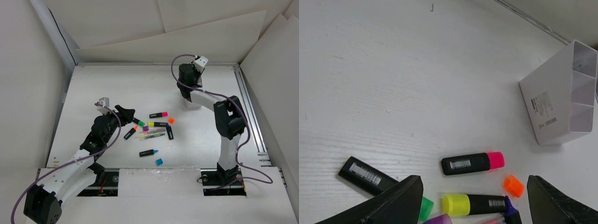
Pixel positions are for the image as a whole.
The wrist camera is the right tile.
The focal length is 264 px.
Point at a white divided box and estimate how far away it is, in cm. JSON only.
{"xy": [563, 94], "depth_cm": 45.7}
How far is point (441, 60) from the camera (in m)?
0.415
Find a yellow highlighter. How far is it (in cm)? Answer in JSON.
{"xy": [475, 204], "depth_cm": 34.5}
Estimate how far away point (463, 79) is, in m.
0.434
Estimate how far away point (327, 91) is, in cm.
28.4
